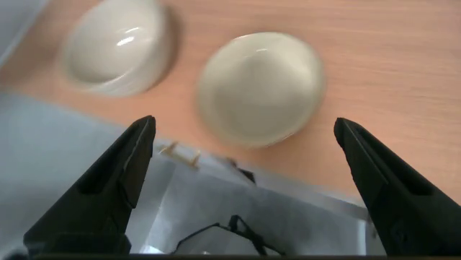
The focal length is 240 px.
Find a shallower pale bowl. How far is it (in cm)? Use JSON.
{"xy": [260, 86], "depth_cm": 31.0}
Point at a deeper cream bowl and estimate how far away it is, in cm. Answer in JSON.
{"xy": [115, 47], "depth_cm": 38.0}
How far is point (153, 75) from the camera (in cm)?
32.5
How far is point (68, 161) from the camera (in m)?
0.64
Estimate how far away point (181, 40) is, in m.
0.39
